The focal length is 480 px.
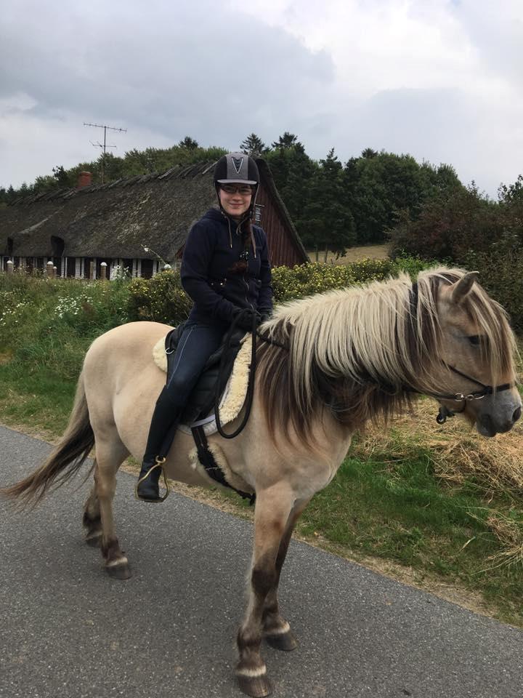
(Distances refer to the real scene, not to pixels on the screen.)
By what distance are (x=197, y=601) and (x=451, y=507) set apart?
222 cm

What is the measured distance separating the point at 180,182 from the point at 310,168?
110ft

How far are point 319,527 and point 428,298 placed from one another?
2.37 meters

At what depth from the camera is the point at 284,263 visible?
2558 centimetres

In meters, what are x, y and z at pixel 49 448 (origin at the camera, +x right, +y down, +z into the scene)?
(-2.47, 1.16, 5.56)

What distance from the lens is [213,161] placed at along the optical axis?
1254 inches

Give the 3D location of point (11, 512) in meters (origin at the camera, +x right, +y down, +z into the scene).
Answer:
(-2.02, 1.33, 3.87)

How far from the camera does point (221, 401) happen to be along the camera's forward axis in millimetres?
2512

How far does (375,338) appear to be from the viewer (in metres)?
2.19

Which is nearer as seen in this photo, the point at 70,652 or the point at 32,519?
the point at 70,652

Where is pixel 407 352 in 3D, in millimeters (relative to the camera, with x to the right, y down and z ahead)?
(658, 15, 2156)

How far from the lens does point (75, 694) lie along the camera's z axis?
218 cm

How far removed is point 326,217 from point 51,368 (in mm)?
39417

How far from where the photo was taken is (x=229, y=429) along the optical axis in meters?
2.51

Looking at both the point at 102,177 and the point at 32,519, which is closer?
the point at 32,519

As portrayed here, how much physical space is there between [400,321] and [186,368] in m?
1.14

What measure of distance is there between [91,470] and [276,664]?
1.97 m

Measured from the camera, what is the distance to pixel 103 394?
329cm

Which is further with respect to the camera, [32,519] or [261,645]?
[32,519]

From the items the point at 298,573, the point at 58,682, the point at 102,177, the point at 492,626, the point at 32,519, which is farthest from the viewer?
the point at 102,177

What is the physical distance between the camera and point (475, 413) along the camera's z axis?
2123 millimetres

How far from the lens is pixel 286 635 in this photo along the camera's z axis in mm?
2557

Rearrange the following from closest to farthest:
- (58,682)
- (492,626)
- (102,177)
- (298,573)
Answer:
(58,682) < (492,626) < (298,573) < (102,177)
